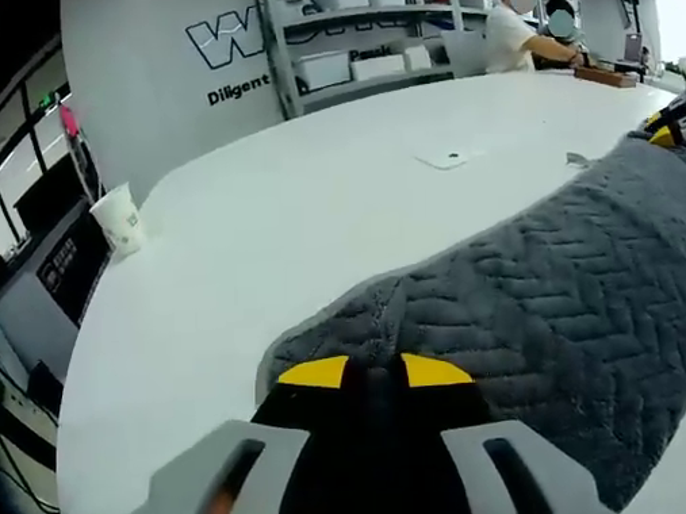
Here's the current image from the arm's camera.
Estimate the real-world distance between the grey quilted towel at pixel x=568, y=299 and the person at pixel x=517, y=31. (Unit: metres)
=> Around 1.553 m, point to point.
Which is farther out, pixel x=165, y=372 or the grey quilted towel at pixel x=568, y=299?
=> Pixel x=165, y=372 lies farther out.
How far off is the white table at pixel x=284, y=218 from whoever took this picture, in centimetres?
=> Approximately 27.7 cm.
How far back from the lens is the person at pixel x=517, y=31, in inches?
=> Its depth is about 34.9 in.
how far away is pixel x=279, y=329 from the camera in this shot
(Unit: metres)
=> It's about 0.169 m away.
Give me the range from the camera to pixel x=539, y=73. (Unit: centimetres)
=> About 85.0 cm from the camera.
